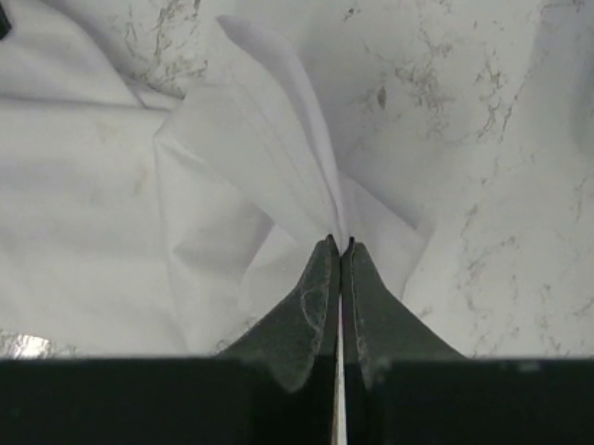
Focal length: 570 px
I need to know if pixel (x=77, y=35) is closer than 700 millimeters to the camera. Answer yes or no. yes
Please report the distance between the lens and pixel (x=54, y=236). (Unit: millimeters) 351 millimeters
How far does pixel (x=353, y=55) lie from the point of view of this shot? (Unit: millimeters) 339 millimeters
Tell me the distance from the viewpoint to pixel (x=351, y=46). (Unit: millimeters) 339 millimeters
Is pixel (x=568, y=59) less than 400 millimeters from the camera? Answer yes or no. yes
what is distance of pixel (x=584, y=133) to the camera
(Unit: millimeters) 342 millimeters
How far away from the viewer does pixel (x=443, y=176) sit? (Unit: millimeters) 346 millimeters
